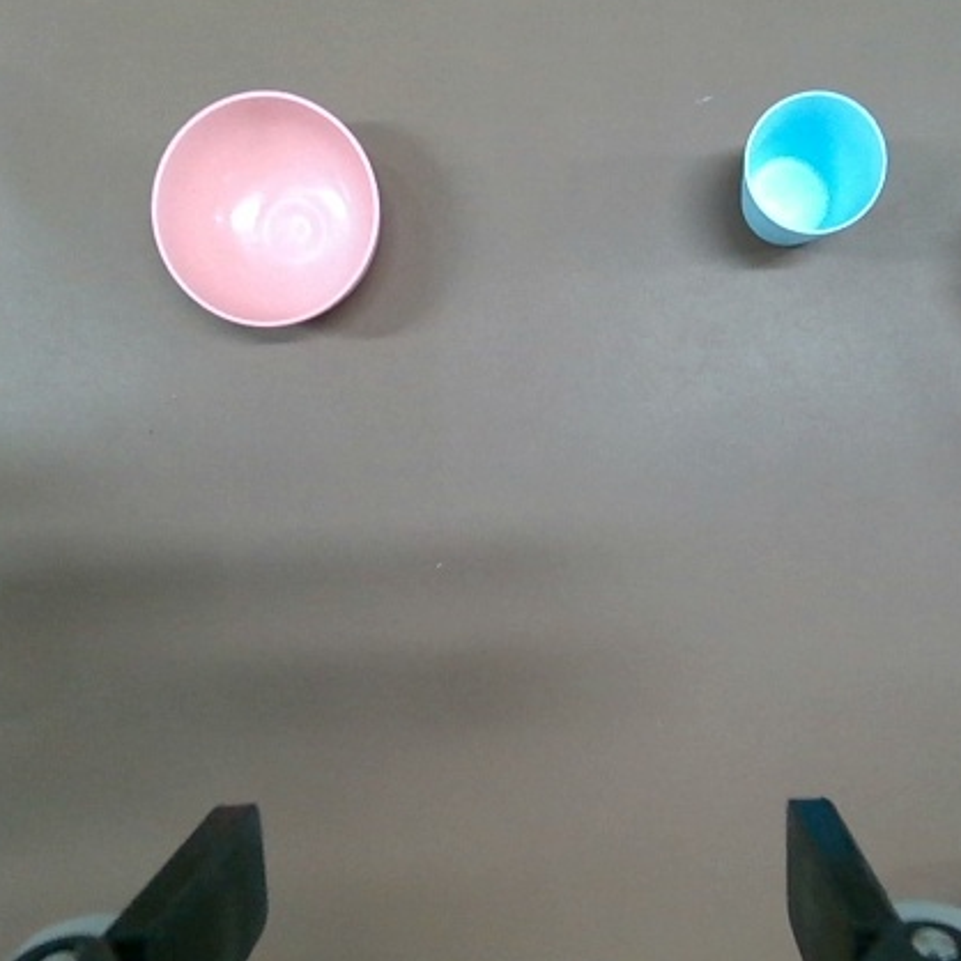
width of the pink bowl? A rough figure will do. Write numbers in words.
=> Five inches.
Would a 1.7 inches slot accommodate the cup at (815, 175) widthwise?
=> No.
What's the depth of the cup at (815, 175) in this frame? A rough figure will do. Write numbers in words.
=> Twenty-two inches.
